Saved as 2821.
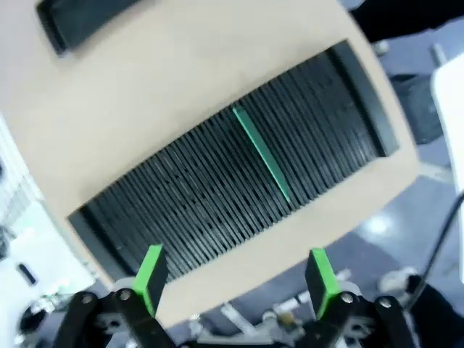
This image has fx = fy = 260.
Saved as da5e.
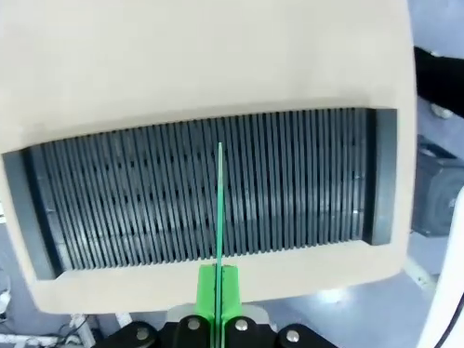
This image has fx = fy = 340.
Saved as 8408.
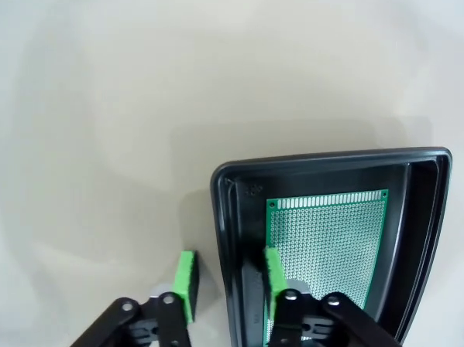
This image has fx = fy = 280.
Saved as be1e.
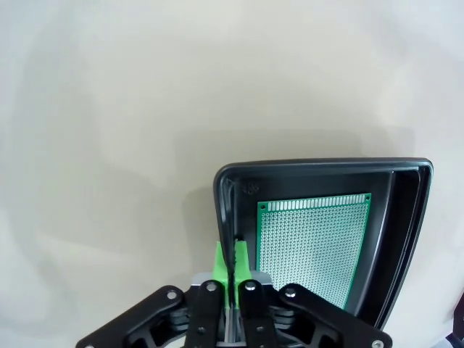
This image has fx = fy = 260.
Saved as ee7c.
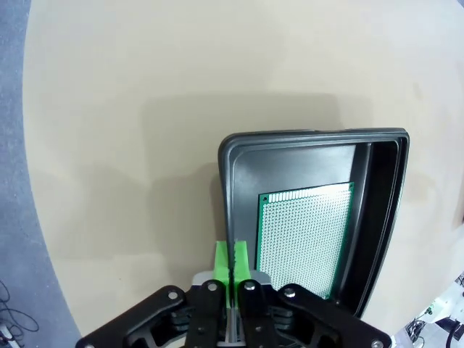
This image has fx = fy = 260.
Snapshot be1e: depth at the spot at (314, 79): 14 cm
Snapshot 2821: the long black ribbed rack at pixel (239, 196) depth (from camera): 36 cm
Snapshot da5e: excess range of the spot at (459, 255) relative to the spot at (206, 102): 10 cm
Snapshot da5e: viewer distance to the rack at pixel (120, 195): 39 cm
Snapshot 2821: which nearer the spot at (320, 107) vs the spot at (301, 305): the spot at (320, 107)
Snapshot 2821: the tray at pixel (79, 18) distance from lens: 31 cm
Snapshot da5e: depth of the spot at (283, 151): 39 cm
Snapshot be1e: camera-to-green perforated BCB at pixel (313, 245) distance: 17 cm
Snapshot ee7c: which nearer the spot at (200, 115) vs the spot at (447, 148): the spot at (200, 115)
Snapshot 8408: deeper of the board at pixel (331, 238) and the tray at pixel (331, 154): the board
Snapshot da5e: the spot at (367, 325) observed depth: 164 cm
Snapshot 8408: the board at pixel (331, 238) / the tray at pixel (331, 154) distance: 7 cm
